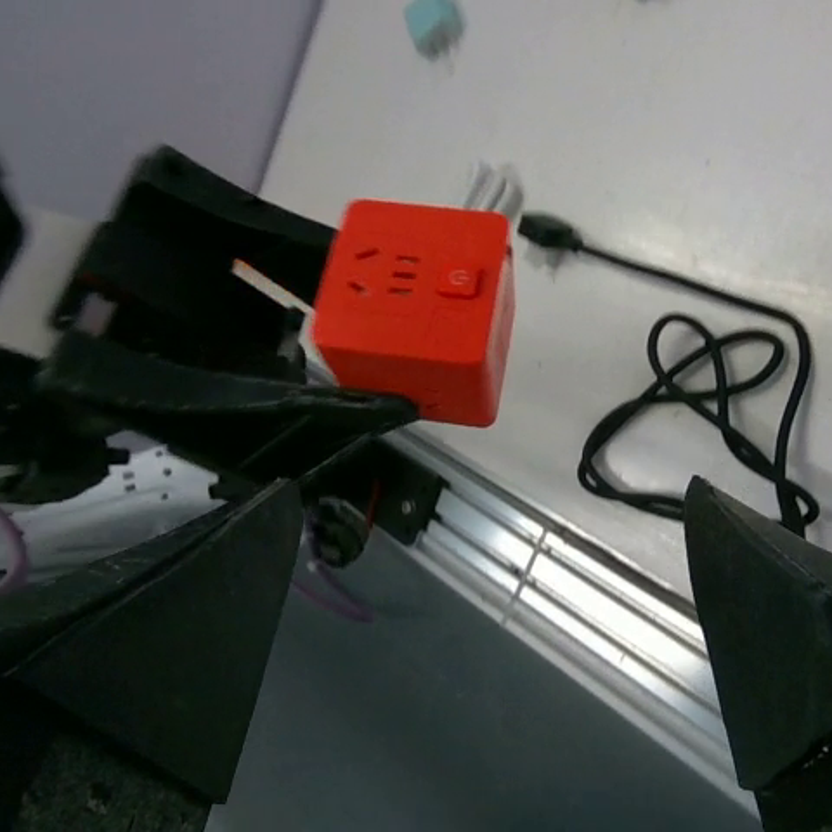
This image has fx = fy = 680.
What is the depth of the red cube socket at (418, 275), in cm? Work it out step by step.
True size ≈ 6.6 cm
Edge pixels: (404, 394), (427, 207)
Apparent size = sqrt((427 - 404)^2 + (394 - 207)^2) = 188 px
Distance from the camera = focal length * true size / apparent size = 680 * 6.6 / 188 = 23.9 cm
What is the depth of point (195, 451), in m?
0.257
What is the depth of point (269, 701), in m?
0.695
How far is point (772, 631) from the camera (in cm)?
9.6
